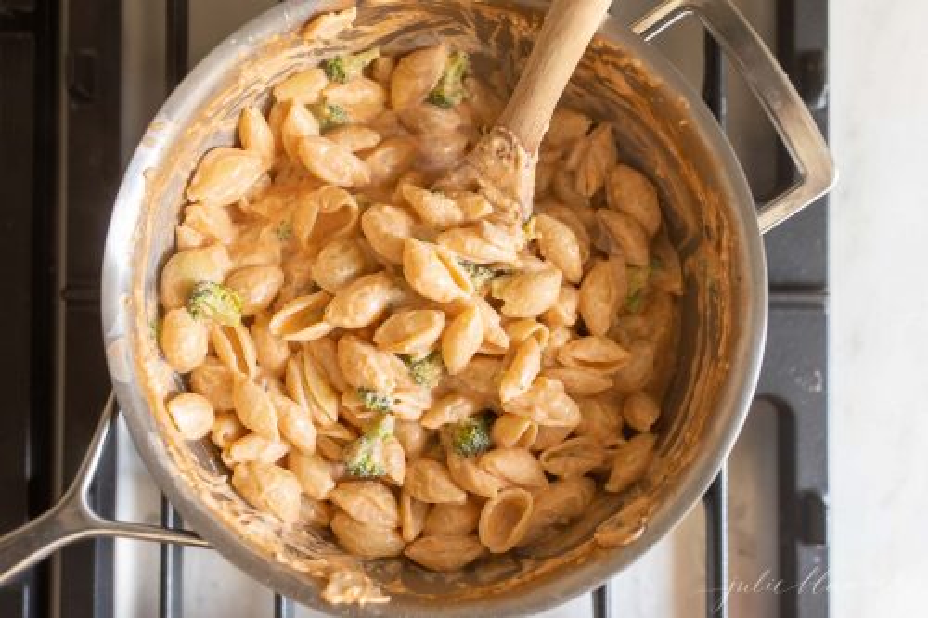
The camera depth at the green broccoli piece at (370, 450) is 63.5 centimeters.
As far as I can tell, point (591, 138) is 65.4 centimeters from the camera.
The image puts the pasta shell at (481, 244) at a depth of 61.7 centimeters.
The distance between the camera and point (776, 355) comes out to 65.7 centimeters.
